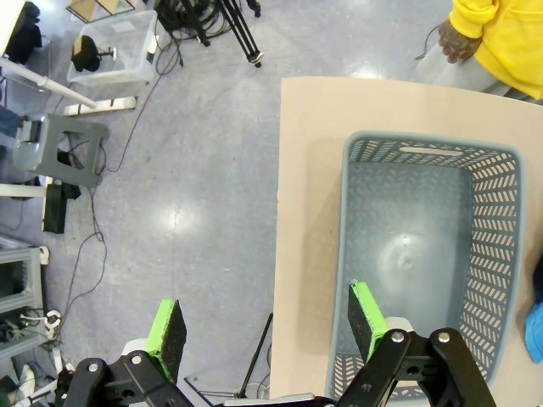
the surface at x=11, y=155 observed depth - 1585 millimeters
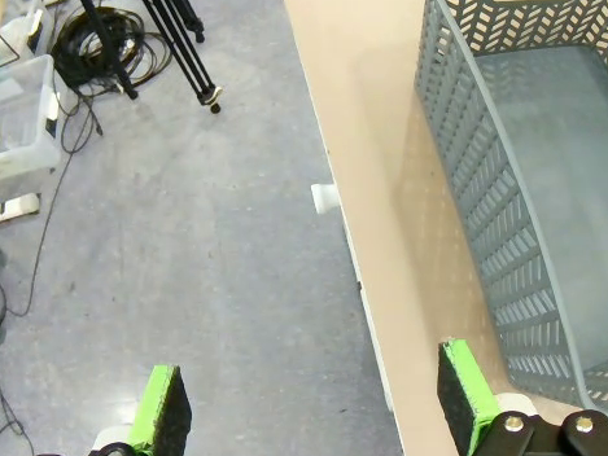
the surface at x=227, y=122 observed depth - 1380 millimeters
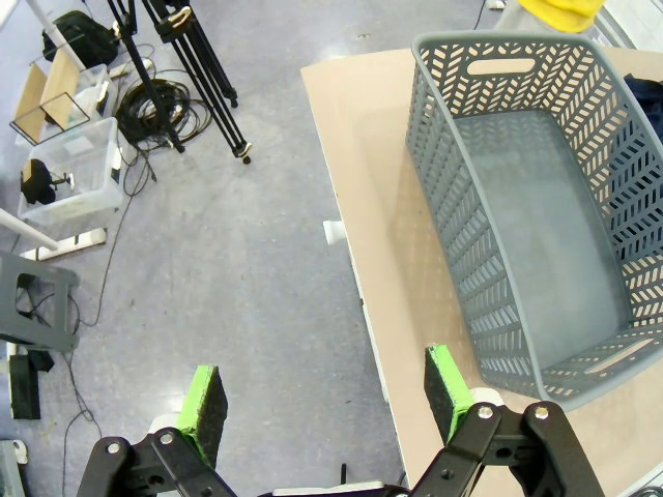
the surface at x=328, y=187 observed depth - 1339 millimeters
